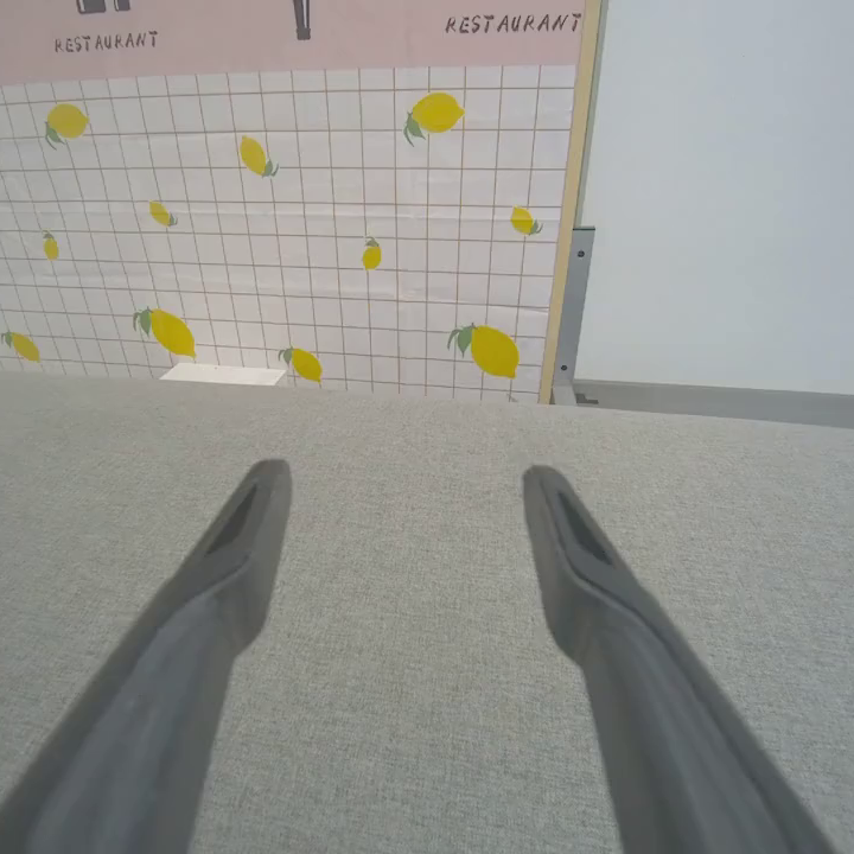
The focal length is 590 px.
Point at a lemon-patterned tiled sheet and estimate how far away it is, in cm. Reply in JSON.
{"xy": [292, 221], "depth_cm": 92.8}
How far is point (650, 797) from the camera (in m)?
0.060
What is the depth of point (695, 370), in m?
1.108
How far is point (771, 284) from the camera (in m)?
1.009
